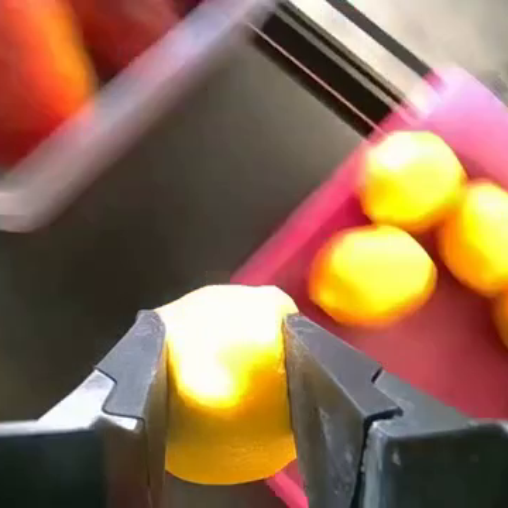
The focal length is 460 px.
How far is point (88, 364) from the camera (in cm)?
23.6
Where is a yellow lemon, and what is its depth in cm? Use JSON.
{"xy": [371, 268], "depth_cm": 24.3}
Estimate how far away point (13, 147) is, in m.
0.212
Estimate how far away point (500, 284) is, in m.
0.275
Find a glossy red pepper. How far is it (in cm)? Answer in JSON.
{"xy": [10, 76], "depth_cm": 19.7}
